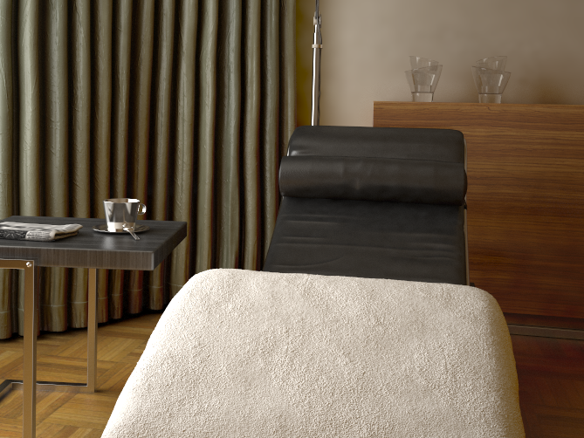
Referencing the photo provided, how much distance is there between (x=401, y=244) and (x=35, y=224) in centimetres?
103

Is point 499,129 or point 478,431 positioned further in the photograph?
point 499,129

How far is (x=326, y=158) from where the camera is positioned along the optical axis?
240 cm

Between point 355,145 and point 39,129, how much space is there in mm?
1127

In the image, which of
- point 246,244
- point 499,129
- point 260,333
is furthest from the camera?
point 246,244

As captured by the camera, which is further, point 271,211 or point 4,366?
point 271,211

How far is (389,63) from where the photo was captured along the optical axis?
3.48 metres

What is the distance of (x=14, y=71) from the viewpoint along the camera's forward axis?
2.69 meters

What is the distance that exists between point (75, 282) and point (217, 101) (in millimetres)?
949

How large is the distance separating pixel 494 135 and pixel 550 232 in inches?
16.7

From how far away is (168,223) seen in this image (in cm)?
216

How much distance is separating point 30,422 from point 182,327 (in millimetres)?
624

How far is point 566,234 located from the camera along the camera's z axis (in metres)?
3.02

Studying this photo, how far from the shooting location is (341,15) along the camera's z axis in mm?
3481

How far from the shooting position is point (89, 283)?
225 cm

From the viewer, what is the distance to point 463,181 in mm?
2312

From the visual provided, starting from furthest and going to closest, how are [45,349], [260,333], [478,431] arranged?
[45,349]
[260,333]
[478,431]

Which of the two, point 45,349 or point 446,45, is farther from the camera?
point 446,45

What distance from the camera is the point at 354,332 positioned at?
1331mm

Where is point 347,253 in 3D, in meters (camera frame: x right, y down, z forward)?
(0.16, 0.10, 2.26)

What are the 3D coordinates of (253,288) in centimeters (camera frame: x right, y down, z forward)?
(-7, 13, 147)

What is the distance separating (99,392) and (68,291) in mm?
691

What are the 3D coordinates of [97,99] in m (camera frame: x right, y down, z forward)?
(-0.74, -0.45, 2.85)
